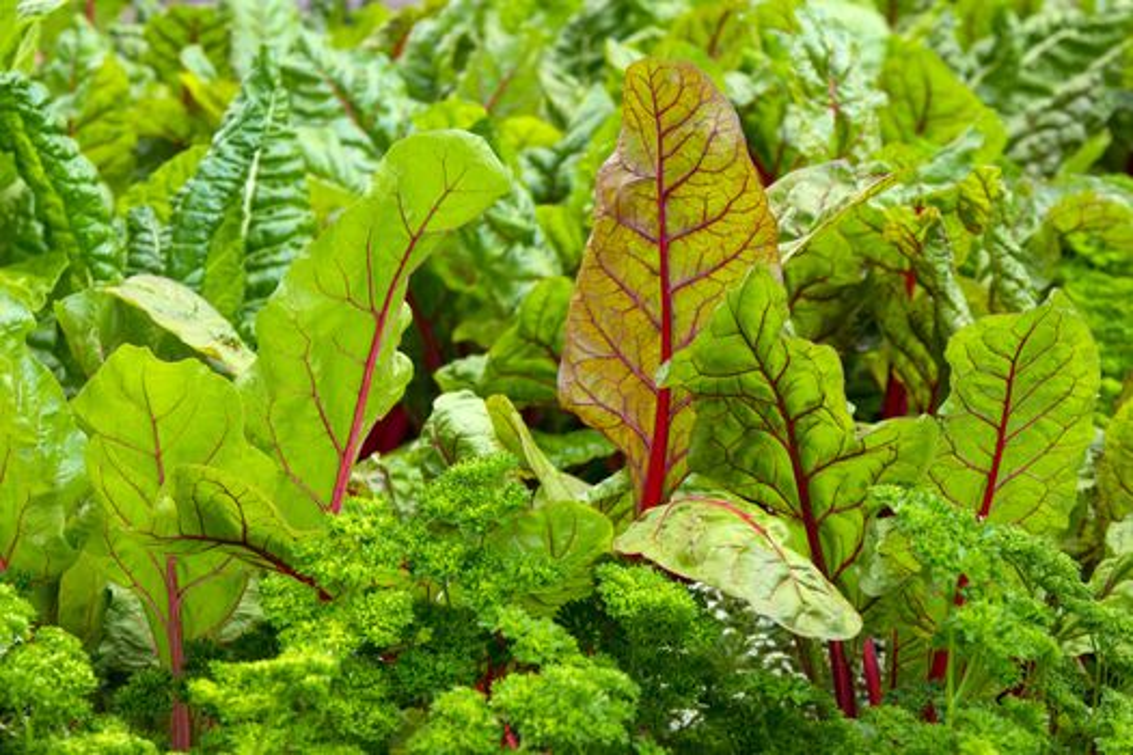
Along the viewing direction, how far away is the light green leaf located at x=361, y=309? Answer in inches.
Around 62.6 inches
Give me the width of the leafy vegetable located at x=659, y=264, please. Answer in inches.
Around 4.7 inches
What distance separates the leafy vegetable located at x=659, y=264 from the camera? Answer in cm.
Around 164.5 centimetres
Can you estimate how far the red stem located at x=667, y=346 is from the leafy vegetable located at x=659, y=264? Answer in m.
Around 0.055 metres
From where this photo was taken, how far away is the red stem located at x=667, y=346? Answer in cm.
Around 165.8 centimetres
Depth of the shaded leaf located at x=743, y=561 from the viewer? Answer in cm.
Around 149.0 centimetres
